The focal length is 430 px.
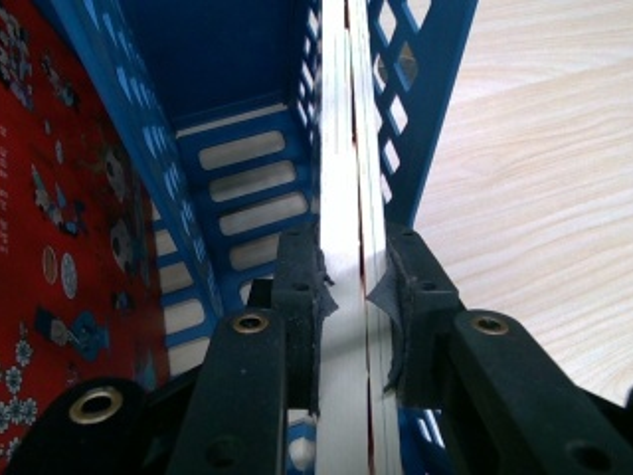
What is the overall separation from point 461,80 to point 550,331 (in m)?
0.191

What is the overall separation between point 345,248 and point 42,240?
109 mm

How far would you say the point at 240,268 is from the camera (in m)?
0.268

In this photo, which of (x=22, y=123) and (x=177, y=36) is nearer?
(x=22, y=123)

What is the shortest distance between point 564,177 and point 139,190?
292 mm

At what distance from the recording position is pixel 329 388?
8.4cm

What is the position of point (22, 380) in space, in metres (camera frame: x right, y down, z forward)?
(-0.084, 0.041, 0.120)

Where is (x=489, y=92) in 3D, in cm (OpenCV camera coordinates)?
(13.1, -11.0, 32.6)

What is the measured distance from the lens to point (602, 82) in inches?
13.34

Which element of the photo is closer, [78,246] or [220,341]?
[220,341]

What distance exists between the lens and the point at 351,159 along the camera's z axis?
0.399 feet

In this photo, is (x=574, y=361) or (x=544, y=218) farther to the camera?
(x=544, y=218)

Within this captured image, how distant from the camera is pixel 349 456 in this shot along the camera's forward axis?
0.259 feet

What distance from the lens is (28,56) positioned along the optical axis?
0.519 feet

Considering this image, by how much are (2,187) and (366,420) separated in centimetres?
12.5

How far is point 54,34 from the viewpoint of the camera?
0.600 ft

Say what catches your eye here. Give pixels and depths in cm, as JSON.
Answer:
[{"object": "thin white-edged book", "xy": [347, 187], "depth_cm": 11.5}]

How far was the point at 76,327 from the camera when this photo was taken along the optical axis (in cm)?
15.4
